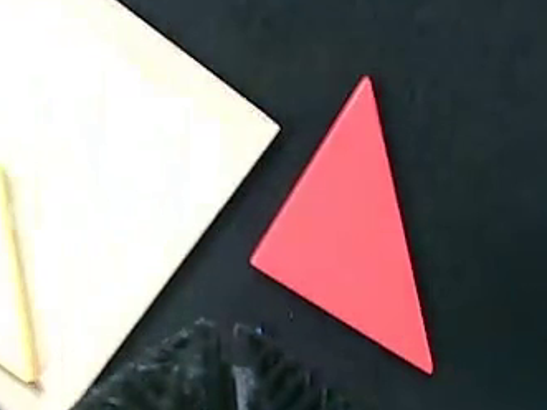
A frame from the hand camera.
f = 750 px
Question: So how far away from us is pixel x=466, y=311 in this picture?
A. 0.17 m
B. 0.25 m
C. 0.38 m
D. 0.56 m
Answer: B. 0.25 m

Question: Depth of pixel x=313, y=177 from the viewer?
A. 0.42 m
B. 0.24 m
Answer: B. 0.24 m

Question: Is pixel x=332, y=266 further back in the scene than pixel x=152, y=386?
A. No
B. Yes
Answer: B. Yes

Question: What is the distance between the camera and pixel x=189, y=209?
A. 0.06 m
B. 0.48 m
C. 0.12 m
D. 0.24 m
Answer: D. 0.24 m

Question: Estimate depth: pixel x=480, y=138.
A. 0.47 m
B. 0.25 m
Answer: B. 0.25 m

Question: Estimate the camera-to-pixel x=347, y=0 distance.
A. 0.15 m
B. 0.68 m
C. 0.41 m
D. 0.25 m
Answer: D. 0.25 m

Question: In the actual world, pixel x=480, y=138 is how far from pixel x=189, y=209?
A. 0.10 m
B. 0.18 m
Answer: A. 0.10 m

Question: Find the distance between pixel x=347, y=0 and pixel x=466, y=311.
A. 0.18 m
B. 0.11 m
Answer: B. 0.11 m

